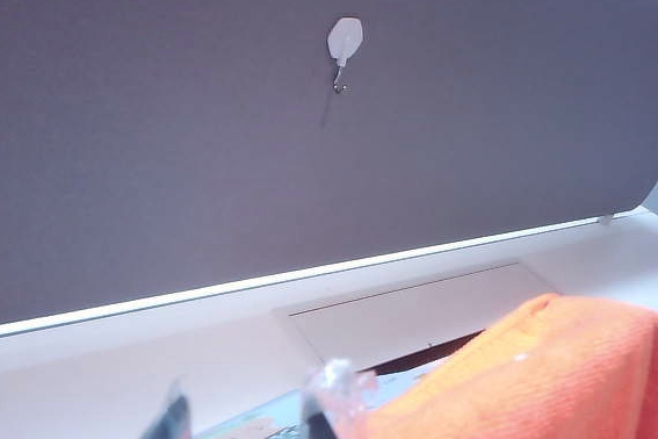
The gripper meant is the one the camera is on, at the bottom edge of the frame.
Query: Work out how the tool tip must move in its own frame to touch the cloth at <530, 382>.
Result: You'd move 8.0 centimetres to the right, 4.5 centimetres down and 5.1 centimetres forward.
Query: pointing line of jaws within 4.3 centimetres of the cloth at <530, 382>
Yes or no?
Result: no
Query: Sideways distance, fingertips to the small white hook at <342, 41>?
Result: 4.0 centimetres to the right or so.
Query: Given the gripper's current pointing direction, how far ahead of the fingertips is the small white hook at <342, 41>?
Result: Roughly 33.9 centimetres.
